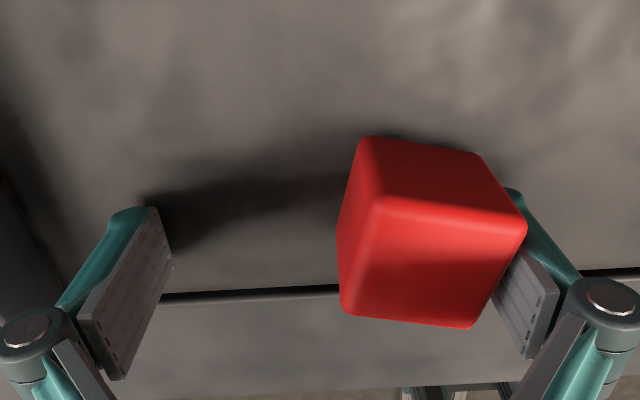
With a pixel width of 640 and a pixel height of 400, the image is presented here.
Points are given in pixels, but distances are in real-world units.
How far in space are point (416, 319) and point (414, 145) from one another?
47 millimetres

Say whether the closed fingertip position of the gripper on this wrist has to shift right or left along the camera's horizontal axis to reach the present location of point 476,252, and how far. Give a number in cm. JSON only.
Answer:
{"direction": "right", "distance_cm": 3.7}

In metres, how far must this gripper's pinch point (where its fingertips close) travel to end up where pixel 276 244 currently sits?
0.018

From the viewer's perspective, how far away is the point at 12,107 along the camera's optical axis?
0.116 metres

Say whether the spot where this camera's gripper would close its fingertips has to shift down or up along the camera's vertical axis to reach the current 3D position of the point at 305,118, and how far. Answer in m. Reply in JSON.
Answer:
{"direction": "up", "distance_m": 0.032}

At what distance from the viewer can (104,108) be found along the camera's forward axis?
11.7 centimetres

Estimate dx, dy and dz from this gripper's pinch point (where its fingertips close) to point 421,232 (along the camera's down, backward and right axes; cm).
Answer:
(-0.1, 4.1, 2.4)

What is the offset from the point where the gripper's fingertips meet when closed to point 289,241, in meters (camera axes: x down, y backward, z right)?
(0.005, -0.008, -0.009)

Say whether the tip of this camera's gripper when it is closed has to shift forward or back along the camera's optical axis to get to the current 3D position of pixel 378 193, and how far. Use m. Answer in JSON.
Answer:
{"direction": "back", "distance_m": 0.042}

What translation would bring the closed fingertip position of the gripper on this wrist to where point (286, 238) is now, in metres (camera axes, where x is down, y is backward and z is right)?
(0.004, -0.007, -0.010)

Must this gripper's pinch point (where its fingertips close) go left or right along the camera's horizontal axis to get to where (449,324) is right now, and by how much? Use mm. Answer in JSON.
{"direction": "right", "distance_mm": 35}

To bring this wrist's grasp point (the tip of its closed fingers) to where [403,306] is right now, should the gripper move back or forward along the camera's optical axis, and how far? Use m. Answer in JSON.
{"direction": "back", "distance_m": 0.029}

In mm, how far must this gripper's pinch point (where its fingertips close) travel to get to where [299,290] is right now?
30

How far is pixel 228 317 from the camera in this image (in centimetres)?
15.7

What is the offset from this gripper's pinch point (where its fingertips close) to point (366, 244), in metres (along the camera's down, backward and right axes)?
(0.002, 0.038, 0.012)

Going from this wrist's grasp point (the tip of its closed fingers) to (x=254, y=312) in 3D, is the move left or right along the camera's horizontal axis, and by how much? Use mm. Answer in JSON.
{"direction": "left", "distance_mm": 23}

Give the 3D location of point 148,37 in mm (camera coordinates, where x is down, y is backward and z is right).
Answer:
(-41, -107, -43)

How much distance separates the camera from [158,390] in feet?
0.592

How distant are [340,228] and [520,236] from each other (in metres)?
0.050

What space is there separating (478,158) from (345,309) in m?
0.056
